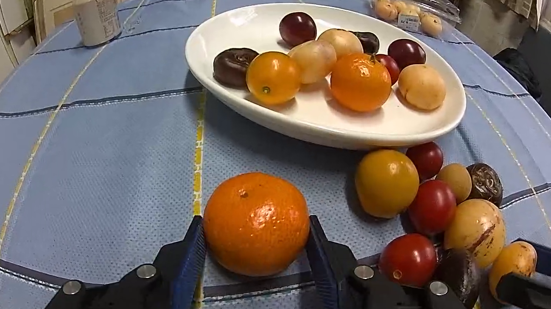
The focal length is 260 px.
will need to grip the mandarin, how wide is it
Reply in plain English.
I'd say 4.6 cm.
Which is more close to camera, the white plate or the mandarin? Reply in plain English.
That would be the mandarin.
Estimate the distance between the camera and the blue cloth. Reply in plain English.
About 16.2 cm from the camera.
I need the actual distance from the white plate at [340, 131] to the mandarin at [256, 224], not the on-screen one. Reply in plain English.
Close to 6.5 cm.
